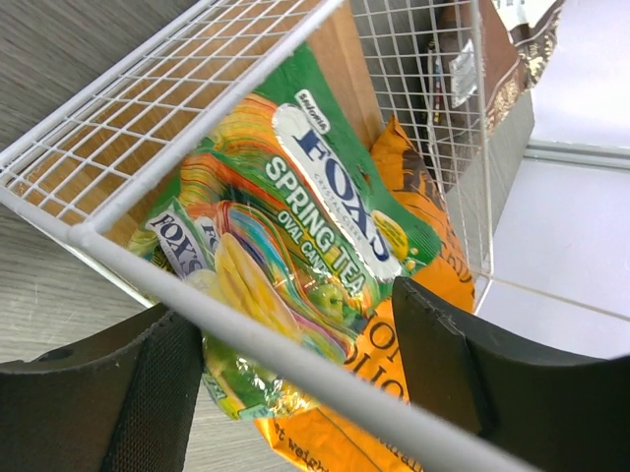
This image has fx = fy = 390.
Prompt: How far are the fingers' ends from the orange bag at 316,440? Reply in plain English.
Response: Something like 4.3 in.

